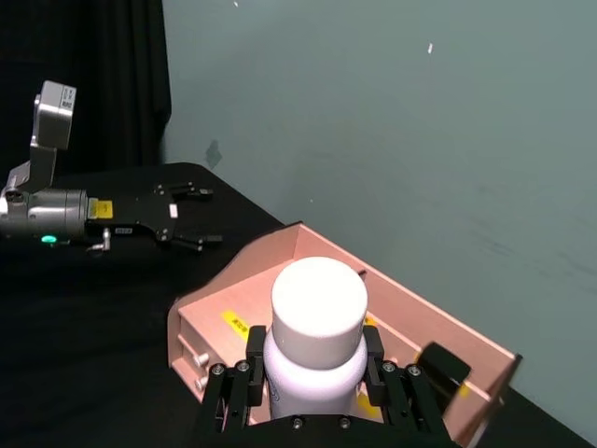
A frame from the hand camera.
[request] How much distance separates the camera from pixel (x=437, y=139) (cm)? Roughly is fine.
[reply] 48
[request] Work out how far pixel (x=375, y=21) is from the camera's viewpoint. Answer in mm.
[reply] 508
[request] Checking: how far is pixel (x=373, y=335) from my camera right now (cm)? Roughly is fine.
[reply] 15
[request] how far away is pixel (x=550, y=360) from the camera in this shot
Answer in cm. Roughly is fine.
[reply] 44
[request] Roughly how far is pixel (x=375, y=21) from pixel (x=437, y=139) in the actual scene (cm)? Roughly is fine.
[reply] 19
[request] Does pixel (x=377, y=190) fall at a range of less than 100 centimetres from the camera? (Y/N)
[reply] Y
